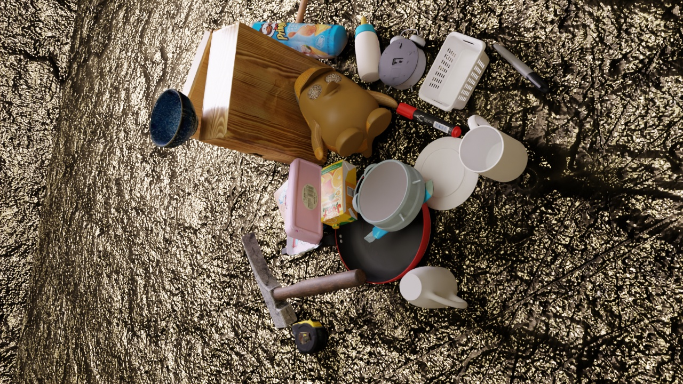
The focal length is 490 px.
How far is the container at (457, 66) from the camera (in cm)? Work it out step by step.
Edges: (474, 37), (437, 107)
Actual size ≈ 13.9 cm
Size in the image = √((474 − 437)² + (107 − 37)²) = 79 px
Depth = focal length × actual size / size in the image = 490 × 13.9 / 79 = 86.2 cm
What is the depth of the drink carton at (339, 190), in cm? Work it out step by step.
Edges: (338, 161), (338, 227)
Actual size ≈ 13.0 cm
Size in the image = 227 − 161 = 66 px
Depth = focal length × actual size / size in the image = 490 × 13.0 / 66 = 96.5 cm
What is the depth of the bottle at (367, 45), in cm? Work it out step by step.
Edges: (363, 16), (371, 82)
Actual size ≈ 14.0 cm
Size in the image = √((371 − 363)² + (82 − 16)²) = 66 px
Depth = focal length × actual size / size in the image = 490 × 14.0 / 66 = 103.9 cm
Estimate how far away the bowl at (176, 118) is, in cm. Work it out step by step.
Edges: (173, 89), (173, 147)
Actual size ≈ 11.4 cm
Size in the image = 147 − 89 = 58 px
Depth = focal length × actual size / size in the image = 490 × 11.4 / 58 = 96.3 cm
